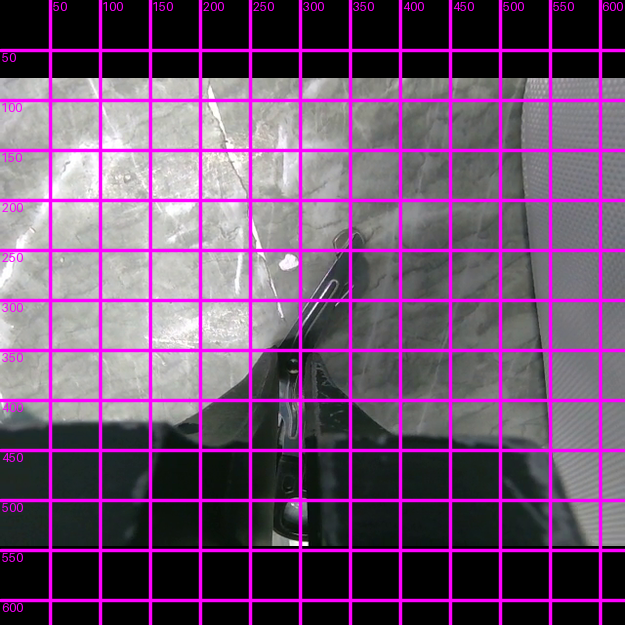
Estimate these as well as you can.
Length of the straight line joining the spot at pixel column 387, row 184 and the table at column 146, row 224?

about 0.085 m

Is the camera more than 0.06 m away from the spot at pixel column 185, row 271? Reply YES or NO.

YES

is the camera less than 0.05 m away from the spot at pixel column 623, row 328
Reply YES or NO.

NO

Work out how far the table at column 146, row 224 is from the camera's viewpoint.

about 0.136 m

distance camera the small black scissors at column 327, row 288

about 0.140 m

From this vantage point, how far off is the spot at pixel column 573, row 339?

about 0.117 m

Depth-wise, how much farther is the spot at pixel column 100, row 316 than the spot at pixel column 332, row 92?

about 0.029 m

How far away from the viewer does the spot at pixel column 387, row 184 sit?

about 0.129 m

